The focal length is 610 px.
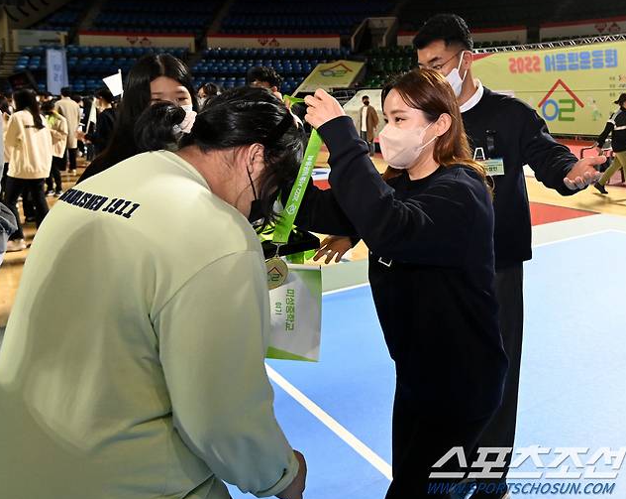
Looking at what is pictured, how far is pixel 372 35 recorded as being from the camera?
26626 mm

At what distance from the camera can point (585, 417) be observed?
116 inches

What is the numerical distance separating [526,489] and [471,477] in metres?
0.59

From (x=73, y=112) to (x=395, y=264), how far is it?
9.88 m

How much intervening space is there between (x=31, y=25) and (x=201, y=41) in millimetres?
6920

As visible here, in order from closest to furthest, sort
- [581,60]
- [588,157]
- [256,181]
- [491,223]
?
[256,181]
[491,223]
[588,157]
[581,60]

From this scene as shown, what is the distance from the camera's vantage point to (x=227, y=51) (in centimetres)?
2391

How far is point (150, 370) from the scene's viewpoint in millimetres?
949

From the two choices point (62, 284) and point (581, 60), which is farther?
point (581, 60)

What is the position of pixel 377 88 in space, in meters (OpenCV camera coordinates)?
(1.94, -4.79, 18.17)

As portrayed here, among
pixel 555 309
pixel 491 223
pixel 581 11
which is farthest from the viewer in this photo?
pixel 581 11

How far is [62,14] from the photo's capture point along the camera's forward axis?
25724mm

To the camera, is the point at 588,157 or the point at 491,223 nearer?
the point at 491,223

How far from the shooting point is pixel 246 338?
93 centimetres

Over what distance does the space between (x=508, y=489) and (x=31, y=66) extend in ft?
74.0

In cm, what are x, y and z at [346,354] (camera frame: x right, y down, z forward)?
(20, 65, 376)

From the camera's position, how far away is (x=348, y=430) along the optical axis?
2.92m

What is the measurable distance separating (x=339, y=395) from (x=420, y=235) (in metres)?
1.96

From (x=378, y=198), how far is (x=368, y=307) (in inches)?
126

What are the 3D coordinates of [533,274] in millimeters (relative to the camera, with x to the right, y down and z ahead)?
(1865, 210, 5153)

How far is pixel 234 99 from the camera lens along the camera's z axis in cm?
108

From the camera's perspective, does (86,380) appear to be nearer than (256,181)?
Yes

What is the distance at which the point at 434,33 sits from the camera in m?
2.29
